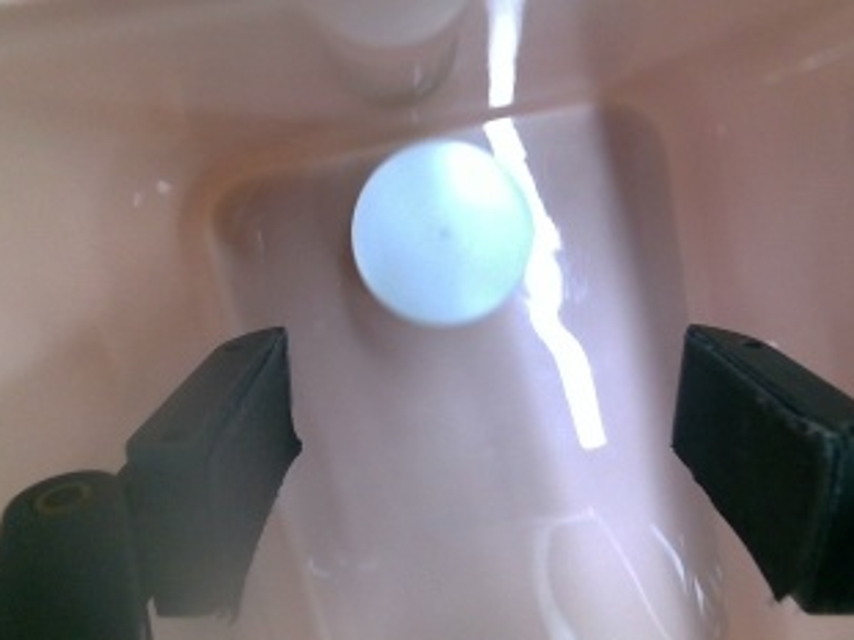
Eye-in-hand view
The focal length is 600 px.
[request] Tell me the width of the white ball at 443,226 in the real world. [centimeters]
[reply] 4.0 cm.
